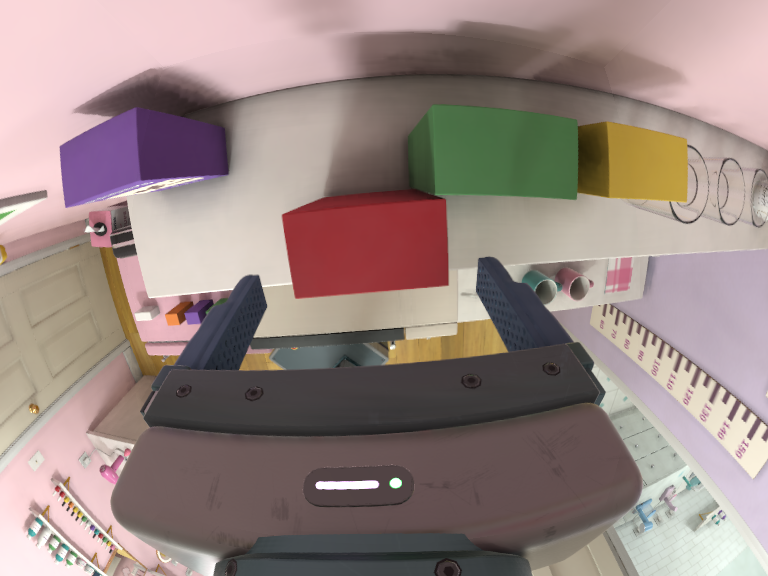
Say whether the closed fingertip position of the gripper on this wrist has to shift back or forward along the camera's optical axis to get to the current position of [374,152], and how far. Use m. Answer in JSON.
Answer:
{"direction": "forward", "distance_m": 0.124}

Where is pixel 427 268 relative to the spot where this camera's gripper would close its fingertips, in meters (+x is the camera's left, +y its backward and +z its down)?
(-0.032, -0.017, -0.008)

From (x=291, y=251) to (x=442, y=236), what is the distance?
0.275 feet

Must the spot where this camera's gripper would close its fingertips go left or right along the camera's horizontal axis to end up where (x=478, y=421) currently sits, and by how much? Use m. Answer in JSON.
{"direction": "right", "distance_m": 0.027}

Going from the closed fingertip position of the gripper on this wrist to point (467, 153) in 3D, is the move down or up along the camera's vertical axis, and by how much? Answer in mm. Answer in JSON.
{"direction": "up", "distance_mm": 69}

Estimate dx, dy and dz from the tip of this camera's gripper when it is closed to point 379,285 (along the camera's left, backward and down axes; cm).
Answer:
(-0.5, -2.0, 0.1)

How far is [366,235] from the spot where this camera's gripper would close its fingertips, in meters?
0.028

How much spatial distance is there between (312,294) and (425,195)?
0.308ft

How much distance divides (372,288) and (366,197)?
0.079 m

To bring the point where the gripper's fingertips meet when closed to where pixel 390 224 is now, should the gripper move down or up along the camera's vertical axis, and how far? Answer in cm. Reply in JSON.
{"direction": "up", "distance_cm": 3.1}

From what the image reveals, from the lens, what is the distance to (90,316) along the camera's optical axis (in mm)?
1571

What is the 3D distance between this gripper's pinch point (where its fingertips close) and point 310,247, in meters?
0.040

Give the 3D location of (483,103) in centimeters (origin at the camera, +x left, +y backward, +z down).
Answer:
(-9.7, -27.2, -17.9)

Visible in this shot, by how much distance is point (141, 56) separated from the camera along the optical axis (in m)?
0.120

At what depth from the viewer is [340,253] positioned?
0.177 metres

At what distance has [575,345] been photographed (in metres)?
0.092

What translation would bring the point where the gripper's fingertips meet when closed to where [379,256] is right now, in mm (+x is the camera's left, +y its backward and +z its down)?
(-5, -15, -15)

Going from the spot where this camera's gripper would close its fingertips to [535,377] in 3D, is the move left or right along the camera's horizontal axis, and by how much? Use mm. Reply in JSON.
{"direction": "right", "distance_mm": 43}

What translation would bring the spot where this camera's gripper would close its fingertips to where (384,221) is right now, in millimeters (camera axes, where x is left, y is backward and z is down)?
(-8, -8, -33)

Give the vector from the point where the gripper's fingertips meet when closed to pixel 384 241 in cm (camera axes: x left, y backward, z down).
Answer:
(-0.8, -1.2, -2.2)
